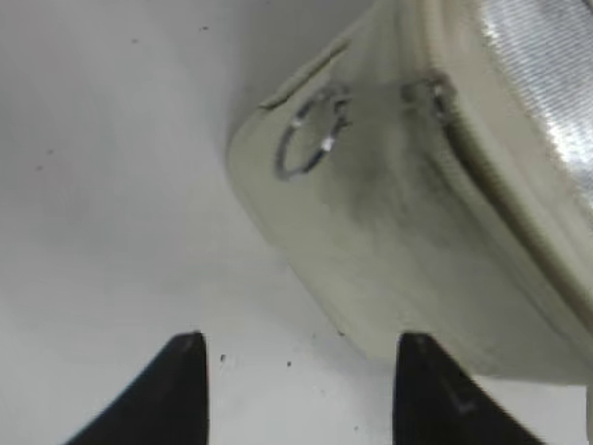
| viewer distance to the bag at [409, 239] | 18.7 cm |
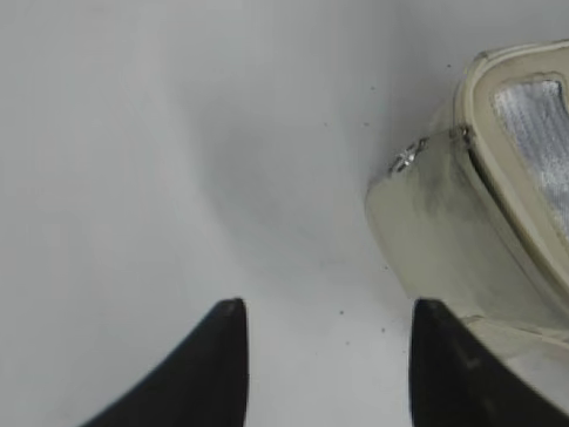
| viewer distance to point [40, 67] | 37.8 cm |
